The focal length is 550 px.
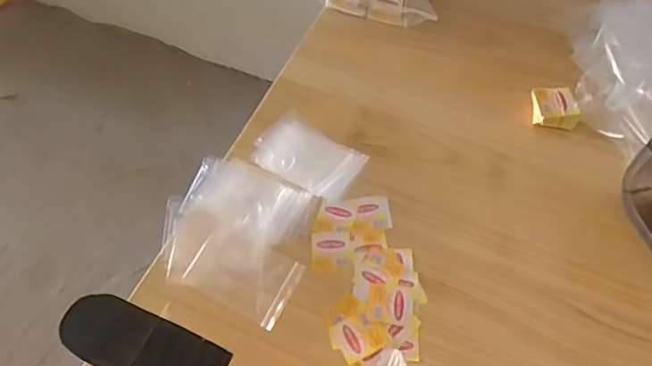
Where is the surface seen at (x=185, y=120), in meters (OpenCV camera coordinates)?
(-0.325, -0.143, 1.262)

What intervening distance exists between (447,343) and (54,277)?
33.48 inches

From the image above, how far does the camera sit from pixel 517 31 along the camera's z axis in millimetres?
715

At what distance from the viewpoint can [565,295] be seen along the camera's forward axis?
1.744 feet

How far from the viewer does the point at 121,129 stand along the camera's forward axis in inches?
49.46

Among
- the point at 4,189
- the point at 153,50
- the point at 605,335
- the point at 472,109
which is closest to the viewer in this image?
the point at 605,335

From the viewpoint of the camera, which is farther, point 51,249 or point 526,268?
point 51,249

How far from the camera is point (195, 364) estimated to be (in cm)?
50.3

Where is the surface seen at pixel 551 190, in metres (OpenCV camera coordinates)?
(0.244, 0.008, 0.590)

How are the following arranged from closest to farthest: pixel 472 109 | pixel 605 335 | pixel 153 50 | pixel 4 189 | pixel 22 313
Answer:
1. pixel 605 335
2. pixel 472 109
3. pixel 22 313
4. pixel 4 189
5. pixel 153 50

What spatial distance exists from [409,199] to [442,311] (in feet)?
0.41

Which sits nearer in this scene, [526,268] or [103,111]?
[526,268]

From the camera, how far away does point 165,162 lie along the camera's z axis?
1.25m

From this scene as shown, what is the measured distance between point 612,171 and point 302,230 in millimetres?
341

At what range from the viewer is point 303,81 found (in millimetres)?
668

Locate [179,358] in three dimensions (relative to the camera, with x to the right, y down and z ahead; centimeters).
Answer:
(-13.5, 16.3, 50.7)

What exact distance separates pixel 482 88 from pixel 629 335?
327 mm

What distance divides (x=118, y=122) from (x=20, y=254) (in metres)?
0.36

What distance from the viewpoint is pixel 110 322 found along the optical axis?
519mm

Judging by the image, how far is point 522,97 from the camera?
0.67 metres

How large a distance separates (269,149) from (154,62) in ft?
2.74

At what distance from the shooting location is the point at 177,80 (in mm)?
1291

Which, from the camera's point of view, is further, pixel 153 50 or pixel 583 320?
pixel 153 50
